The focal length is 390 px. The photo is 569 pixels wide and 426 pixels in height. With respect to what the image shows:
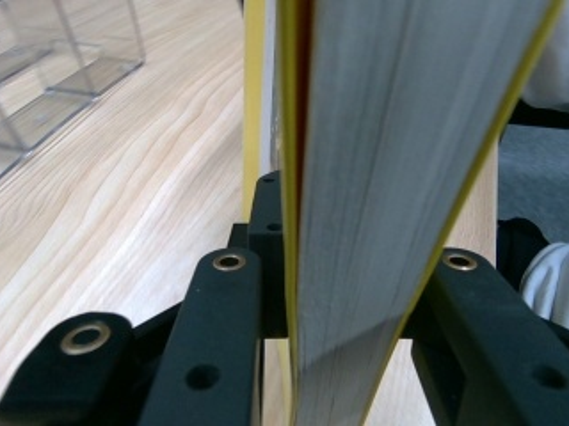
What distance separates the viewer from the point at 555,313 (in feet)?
0.727

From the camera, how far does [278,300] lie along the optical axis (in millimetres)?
89

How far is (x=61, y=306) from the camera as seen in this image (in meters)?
0.194

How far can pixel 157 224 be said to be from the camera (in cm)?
23.1

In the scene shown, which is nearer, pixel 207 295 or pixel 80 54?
pixel 207 295

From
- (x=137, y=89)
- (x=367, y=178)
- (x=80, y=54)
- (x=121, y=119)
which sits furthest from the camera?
(x=80, y=54)

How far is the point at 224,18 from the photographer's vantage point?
1.499 ft

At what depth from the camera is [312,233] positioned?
0.061 meters

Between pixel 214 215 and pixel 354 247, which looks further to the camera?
pixel 214 215

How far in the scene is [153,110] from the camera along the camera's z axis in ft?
1.043

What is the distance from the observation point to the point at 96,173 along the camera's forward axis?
26.3 centimetres

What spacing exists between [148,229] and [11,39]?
33.4 cm

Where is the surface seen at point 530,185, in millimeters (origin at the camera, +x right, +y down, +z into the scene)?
(692, -78, 1056)

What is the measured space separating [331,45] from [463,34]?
0.014 metres

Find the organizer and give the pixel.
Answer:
[0,98]

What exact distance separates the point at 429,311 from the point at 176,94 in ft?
1.015

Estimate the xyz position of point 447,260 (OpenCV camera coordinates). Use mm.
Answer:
(34, 10, 79)

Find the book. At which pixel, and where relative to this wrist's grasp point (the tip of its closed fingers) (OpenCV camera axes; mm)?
(381, 178), offset (0, -7, -58)

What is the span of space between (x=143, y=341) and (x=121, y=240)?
0.556 feet
